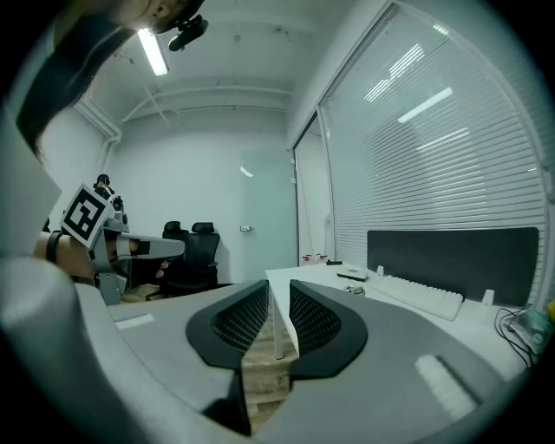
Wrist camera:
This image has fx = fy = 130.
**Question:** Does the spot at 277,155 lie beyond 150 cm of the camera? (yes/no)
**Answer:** Yes

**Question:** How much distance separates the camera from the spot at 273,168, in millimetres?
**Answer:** Roughly 1958 mm

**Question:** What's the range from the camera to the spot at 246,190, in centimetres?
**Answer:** Roughly 189.6 cm

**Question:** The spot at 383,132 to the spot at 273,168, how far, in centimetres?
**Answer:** Roughly 159.9 cm

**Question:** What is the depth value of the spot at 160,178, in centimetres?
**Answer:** Roughly 171.0 cm

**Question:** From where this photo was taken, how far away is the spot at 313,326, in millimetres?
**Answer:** Roughly 72 mm

